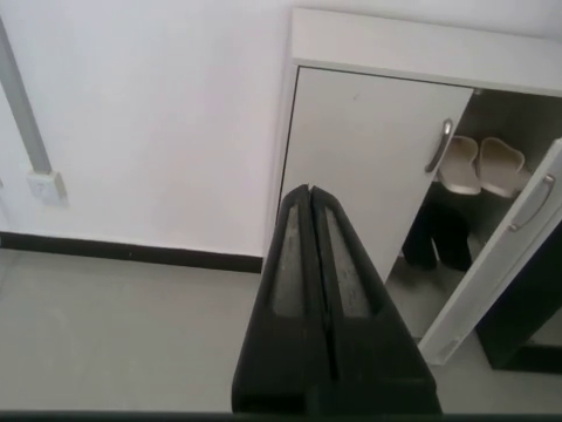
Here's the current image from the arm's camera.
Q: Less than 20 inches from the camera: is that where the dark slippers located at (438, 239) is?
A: nope
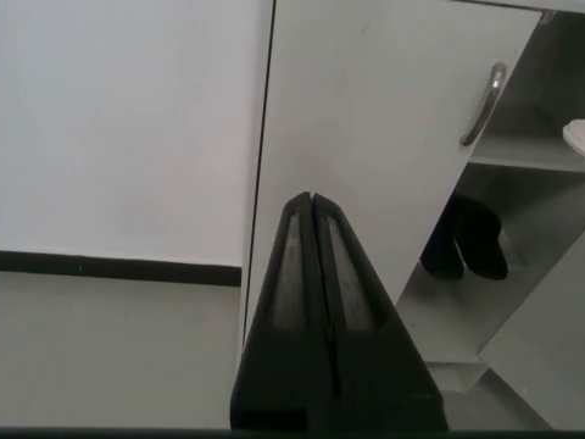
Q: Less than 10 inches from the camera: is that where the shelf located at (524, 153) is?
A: nope
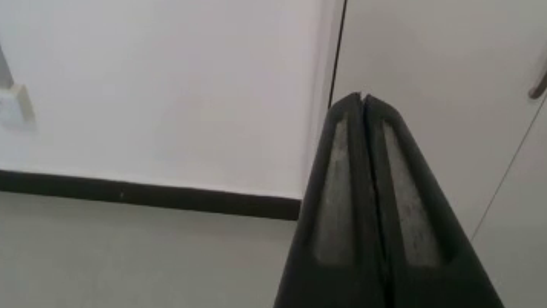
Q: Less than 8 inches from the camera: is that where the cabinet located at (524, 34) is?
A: nope
